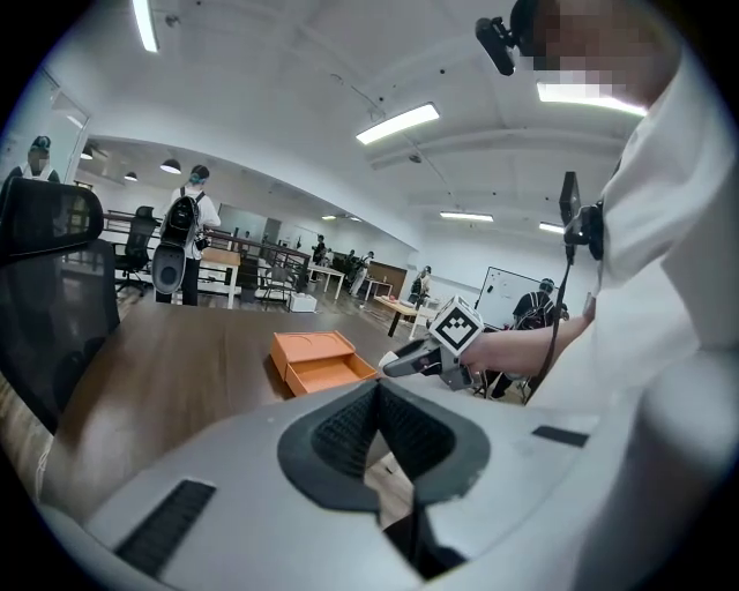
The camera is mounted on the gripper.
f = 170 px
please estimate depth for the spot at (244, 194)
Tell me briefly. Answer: The spot at (244, 194) has a depth from the camera of 3936 mm.
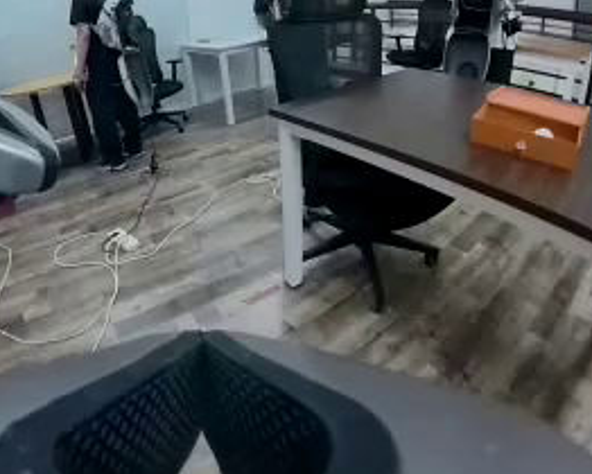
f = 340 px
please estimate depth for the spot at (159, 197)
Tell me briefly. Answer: The spot at (159, 197) has a depth from the camera of 2033 mm.
